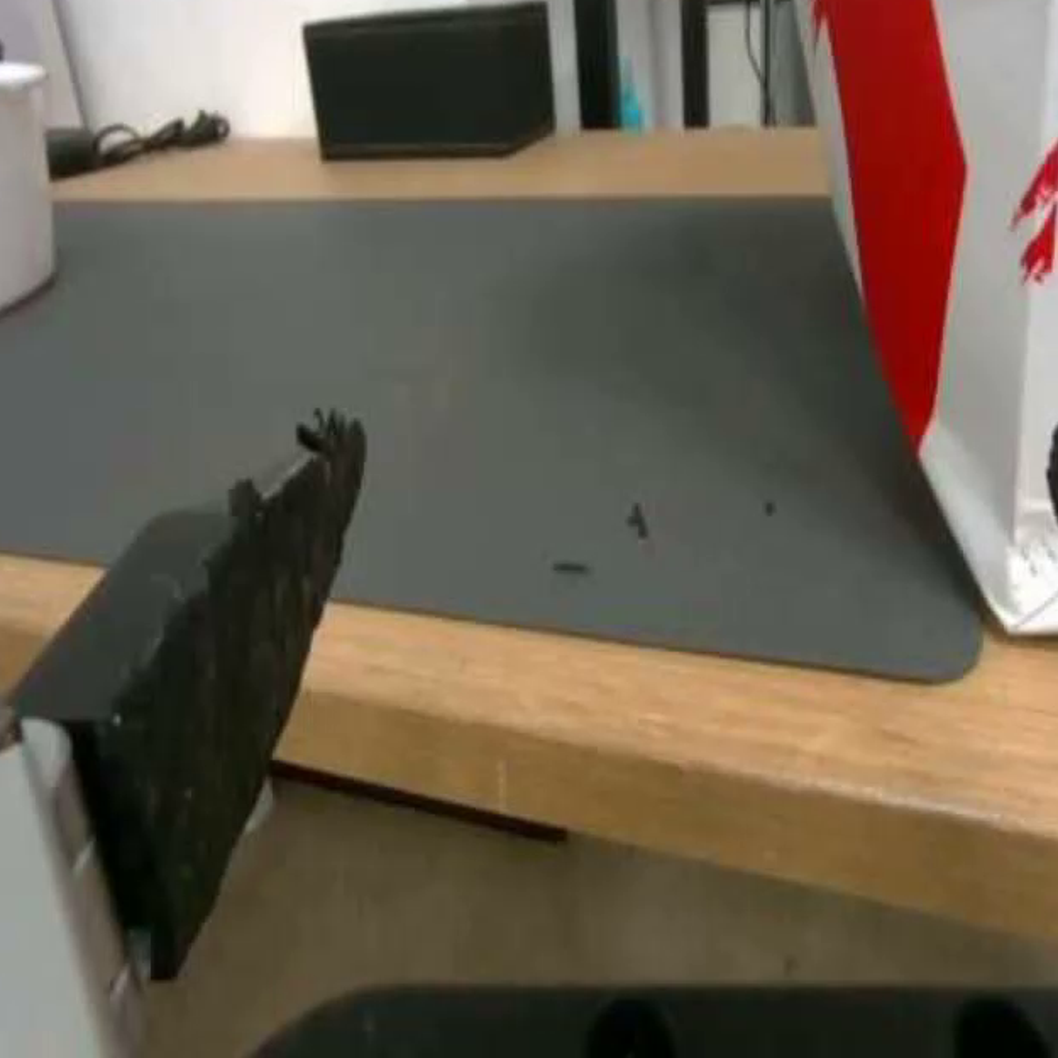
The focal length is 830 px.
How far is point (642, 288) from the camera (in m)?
0.456
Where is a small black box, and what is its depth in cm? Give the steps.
Location: (449, 82)
Edge pixels: (312, 95), (551, 75)
Size in pixels = √((551 − 312)² + (95 − 75)²) = 240 px
Physical size ≈ 23.0 cm
Distance = focal length × physical size / size in pixels = 830 × 23.0 / 240 = 79.5 cm
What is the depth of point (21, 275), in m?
0.503
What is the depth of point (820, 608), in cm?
25.1
